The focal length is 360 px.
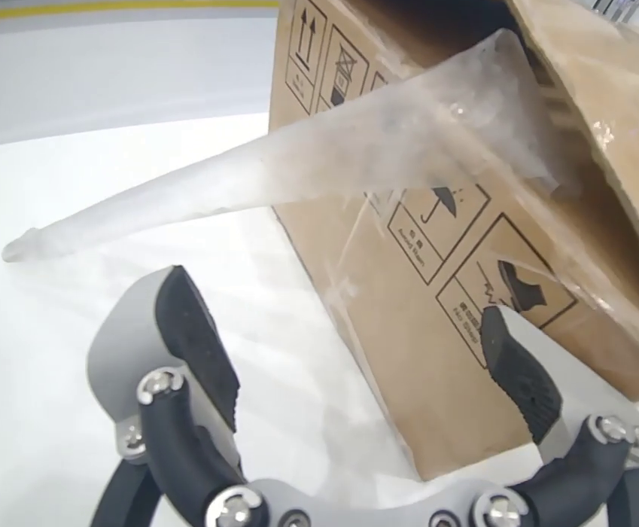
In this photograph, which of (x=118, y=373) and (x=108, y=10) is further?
(x=108, y=10)

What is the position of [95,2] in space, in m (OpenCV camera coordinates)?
(-1.015, -1.173, 1.708)

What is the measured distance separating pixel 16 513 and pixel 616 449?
0.23 metres

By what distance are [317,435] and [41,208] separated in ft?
0.76

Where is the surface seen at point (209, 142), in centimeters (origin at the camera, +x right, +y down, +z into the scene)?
(-9.5, -10.5, 32.9)

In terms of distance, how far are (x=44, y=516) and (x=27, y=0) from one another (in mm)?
2210

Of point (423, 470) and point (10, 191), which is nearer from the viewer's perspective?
point (423, 470)

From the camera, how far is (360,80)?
6.23 inches

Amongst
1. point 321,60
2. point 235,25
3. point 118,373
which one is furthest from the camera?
point 235,25

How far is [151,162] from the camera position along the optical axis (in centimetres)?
29.9

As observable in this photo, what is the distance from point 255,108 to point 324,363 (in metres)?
1.38

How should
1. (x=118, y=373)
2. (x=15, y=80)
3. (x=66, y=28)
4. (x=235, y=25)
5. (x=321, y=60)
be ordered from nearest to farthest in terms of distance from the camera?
(x=118, y=373)
(x=321, y=60)
(x=15, y=80)
(x=66, y=28)
(x=235, y=25)

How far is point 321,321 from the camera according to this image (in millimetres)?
239

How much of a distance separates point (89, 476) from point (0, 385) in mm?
66

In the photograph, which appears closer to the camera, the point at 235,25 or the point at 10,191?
the point at 10,191

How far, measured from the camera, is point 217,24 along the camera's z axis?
1.81m

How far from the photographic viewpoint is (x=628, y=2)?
4.69 meters

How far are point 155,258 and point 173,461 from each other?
0.20 metres

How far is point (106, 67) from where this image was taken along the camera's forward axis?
1.41 metres

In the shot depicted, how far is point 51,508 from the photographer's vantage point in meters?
0.16

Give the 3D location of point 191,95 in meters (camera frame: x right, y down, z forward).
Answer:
(-0.466, -0.611, 1.382)

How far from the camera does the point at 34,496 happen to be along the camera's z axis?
164 mm

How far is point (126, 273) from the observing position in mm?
237
